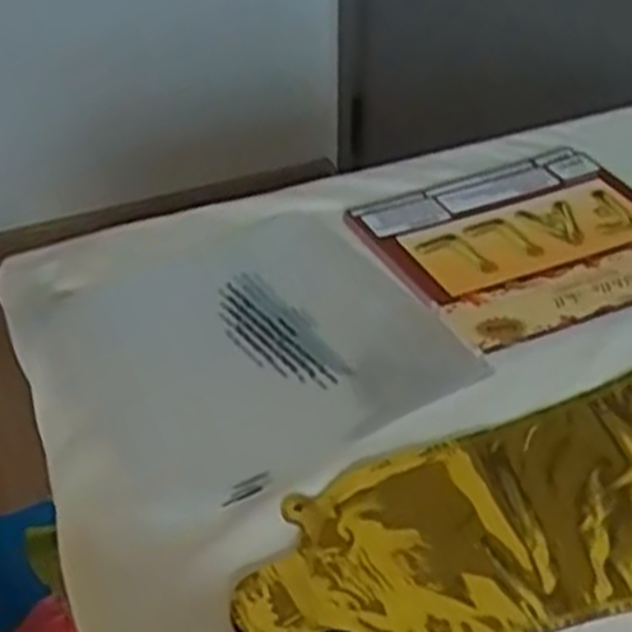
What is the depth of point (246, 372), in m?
0.579
